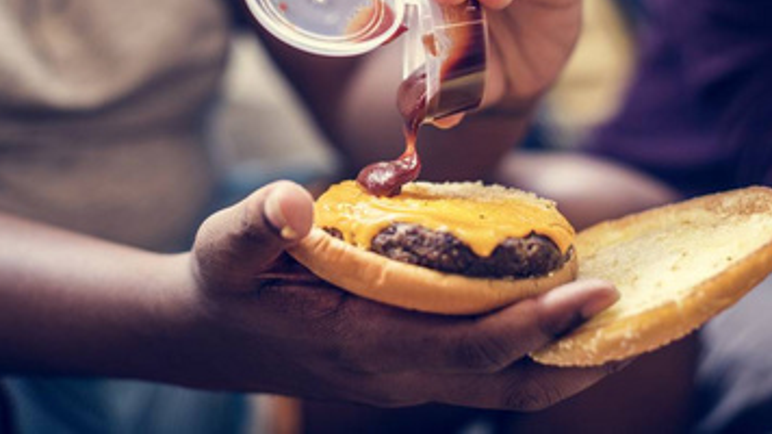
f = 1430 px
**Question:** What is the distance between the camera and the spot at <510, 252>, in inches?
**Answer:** 20.8 inches.

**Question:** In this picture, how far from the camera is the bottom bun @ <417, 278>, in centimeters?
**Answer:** I'd estimate 51.3 centimeters.

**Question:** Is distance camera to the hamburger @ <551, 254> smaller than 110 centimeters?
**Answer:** yes

